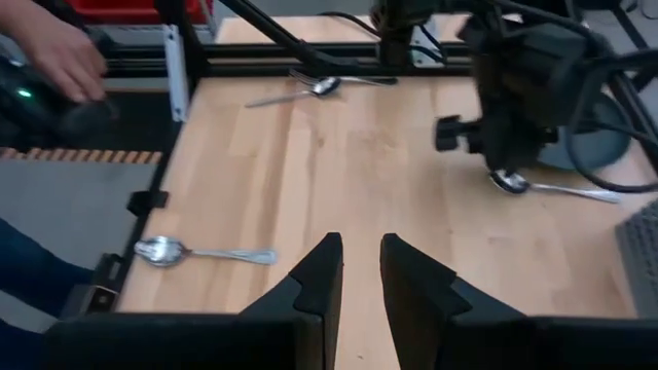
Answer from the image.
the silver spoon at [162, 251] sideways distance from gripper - Left 22.9 cm.
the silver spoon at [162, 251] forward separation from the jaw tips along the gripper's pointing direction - 27.5 cm.
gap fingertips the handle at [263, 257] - 34.6 cm.
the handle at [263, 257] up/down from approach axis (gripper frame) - Down 18.3 cm.
